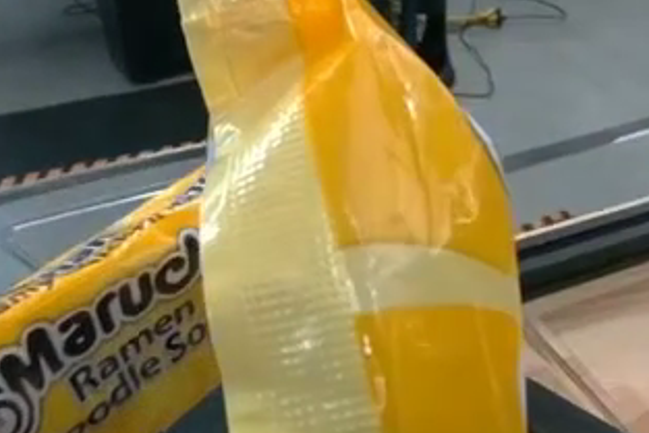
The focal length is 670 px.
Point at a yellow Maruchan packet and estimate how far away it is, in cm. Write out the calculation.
Location: (361, 301)
Endpoints: (207, 295), (514, 267)
Size in the image = √((514 − 207)² + (295 − 267)²) = 308 px
Physical size ≈ 3.4 cm
Distance from the camera = focal length × physical size ÷ size in the image = 670 × 3.4 ÷ 308 = 7.4 cm
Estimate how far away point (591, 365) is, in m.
0.269
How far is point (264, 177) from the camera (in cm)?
7.5
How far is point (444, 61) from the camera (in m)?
2.223
